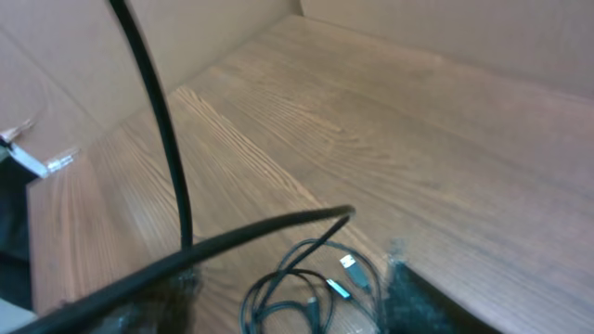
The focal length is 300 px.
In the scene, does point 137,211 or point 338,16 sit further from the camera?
point 338,16

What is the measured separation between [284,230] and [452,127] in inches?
11.62

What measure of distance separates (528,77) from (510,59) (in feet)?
0.13

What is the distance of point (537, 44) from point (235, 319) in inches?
22.42

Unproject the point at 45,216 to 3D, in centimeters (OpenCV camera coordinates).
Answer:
(-50.4, 10.4, 60.5)

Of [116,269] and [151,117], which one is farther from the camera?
[151,117]

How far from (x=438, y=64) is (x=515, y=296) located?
16.17 inches

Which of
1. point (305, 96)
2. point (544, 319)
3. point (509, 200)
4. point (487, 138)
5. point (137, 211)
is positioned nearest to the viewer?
point (544, 319)

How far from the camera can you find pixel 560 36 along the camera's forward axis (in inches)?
16.25

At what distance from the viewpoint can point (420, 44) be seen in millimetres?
597

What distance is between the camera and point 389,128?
0.49 m

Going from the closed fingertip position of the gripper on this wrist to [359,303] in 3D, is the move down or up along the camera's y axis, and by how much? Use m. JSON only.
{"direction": "down", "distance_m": 0.120}

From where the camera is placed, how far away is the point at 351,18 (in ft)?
2.32

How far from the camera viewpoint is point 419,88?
1.729 ft

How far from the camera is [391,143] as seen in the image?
467 mm

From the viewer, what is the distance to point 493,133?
0.43 metres

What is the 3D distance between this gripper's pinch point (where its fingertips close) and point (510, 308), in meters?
0.31

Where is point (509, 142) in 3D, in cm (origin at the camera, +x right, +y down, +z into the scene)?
(29.5, -3.2, 41.0)

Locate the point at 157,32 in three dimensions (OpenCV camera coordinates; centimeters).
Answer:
(-32.5, -31.4, 70.8)

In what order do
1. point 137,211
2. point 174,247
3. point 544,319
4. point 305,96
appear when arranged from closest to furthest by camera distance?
point 544,319
point 174,247
point 137,211
point 305,96

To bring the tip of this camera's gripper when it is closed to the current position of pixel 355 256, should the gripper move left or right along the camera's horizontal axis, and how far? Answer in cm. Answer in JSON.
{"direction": "right", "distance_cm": 7.6}

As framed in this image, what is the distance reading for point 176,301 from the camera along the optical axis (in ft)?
0.26

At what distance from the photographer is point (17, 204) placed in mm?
786

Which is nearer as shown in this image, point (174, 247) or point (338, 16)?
point (174, 247)

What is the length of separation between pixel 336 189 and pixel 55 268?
0.49 m

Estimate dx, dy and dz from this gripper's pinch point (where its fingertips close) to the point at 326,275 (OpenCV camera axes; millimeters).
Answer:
(39, 99, 273)

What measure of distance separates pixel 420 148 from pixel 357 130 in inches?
4.20
